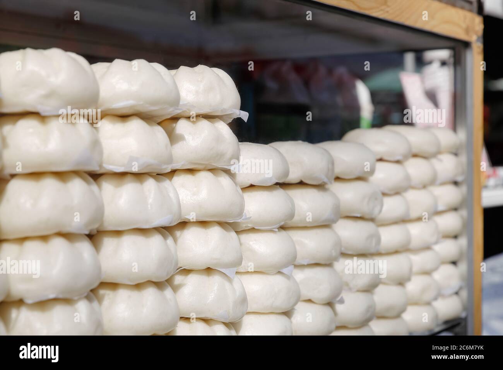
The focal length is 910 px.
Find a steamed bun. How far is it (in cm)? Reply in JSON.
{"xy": [134, 87], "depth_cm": 112.2}
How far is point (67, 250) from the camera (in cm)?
105.3
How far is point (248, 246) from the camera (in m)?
1.349
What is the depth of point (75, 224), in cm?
105.4
